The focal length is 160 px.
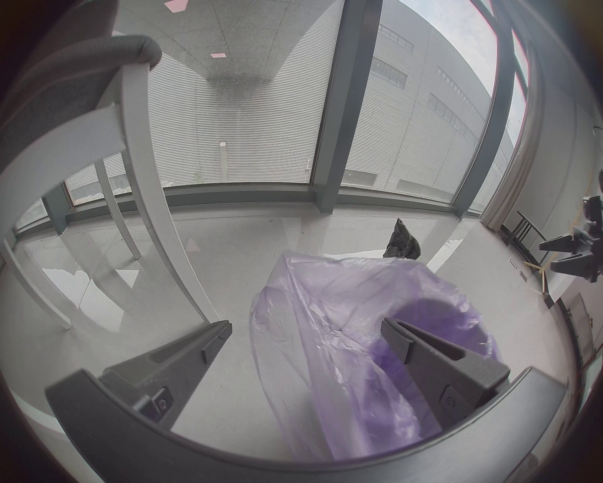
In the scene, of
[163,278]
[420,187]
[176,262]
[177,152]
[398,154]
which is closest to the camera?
[176,262]

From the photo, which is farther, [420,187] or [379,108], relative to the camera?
[420,187]

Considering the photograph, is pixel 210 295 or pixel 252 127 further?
pixel 252 127

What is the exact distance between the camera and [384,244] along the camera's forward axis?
0.625 meters

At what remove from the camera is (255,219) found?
61.1 centimetres

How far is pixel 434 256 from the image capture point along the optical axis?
2.068ft

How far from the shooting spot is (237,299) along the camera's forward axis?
0.368 m

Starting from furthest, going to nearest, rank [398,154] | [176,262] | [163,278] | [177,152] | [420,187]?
[420,187] > [398,154] > [177,152] > [163,278] > [176,262]

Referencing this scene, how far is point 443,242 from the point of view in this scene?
73.9 centimetres

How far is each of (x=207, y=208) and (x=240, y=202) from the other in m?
0.144

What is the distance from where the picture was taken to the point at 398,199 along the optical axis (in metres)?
0.885

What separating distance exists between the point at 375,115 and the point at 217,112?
2.239 ft

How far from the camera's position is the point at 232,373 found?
0.805 ft

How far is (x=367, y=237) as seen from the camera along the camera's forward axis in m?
0.640

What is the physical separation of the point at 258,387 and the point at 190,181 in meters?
0.778

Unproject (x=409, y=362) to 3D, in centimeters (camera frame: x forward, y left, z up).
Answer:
(6.1, -5.4, -6.1)

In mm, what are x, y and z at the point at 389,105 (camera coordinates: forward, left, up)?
(566, -414, 646)

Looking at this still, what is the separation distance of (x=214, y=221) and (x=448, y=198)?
67.50 inches

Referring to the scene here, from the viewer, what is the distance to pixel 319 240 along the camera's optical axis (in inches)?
22.79

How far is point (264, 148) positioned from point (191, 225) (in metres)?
0.428

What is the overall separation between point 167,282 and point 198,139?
0.543 meters

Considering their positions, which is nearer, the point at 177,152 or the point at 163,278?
the point at 163,278

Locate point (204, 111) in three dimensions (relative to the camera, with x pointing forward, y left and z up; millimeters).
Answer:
(449, 365, 488)
